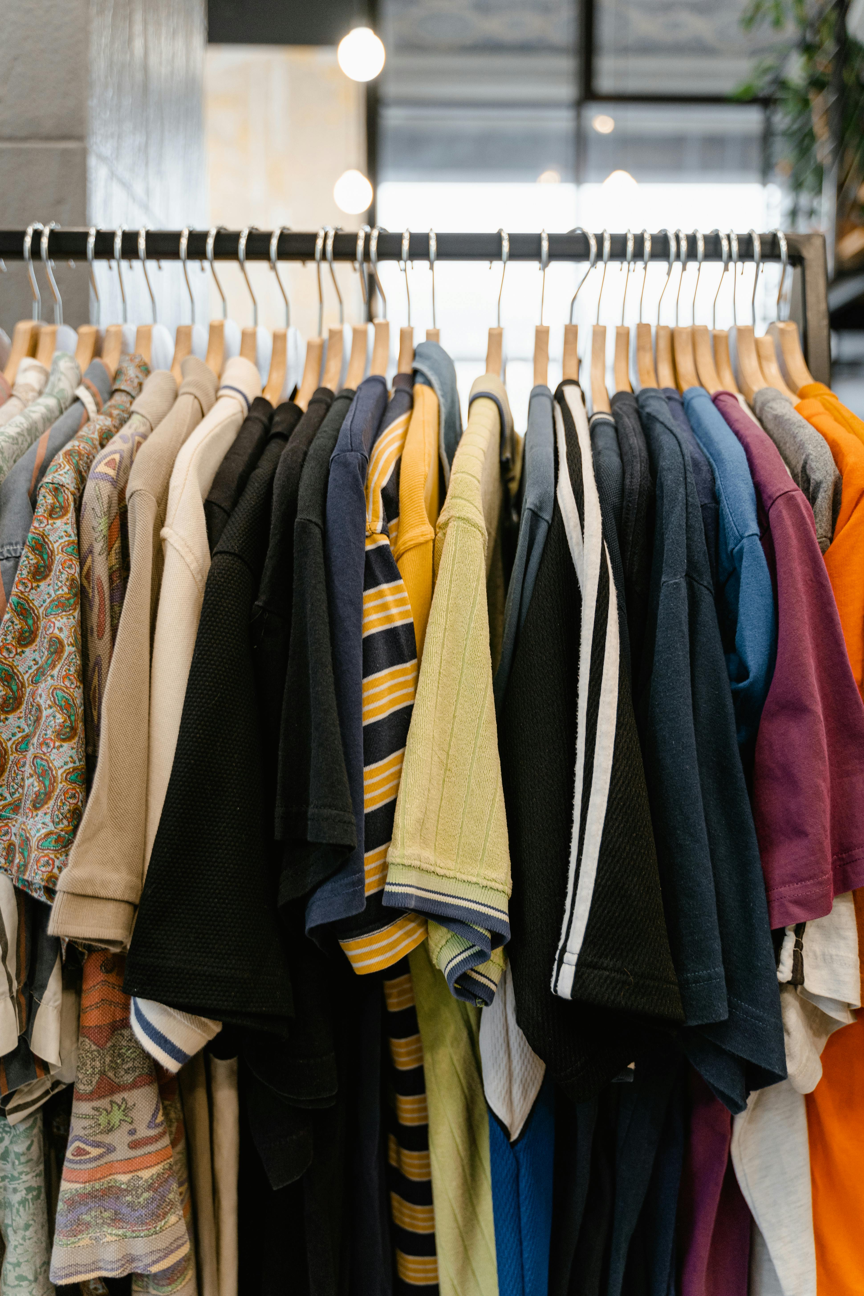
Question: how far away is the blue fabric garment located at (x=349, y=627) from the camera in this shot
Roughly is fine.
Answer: ~57 cm.

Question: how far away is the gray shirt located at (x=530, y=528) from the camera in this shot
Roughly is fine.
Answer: ~61 cm.

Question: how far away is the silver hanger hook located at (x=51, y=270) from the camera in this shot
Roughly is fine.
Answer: ~80 cm.

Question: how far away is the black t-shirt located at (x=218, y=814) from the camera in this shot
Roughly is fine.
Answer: ~55 cm.

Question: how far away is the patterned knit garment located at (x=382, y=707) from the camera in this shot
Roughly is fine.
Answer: ~58 cm.

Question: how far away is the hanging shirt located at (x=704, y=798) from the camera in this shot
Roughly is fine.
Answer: ~58 cm.

